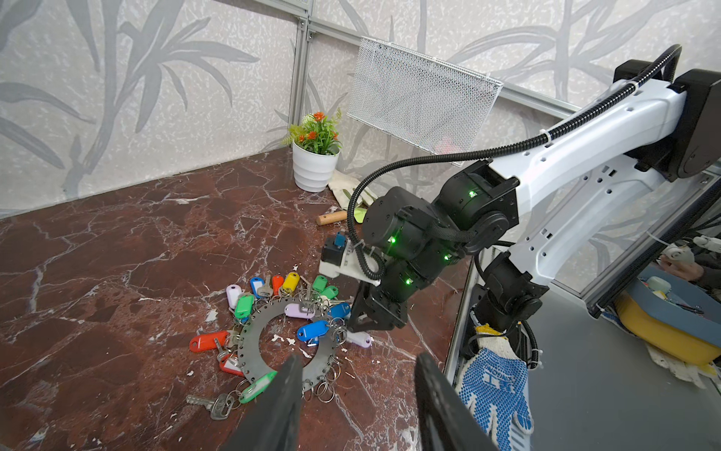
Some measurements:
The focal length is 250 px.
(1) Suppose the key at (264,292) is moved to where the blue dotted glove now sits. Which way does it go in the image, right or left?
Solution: Right
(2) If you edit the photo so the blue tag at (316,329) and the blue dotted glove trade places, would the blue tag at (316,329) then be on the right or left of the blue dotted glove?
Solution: Right
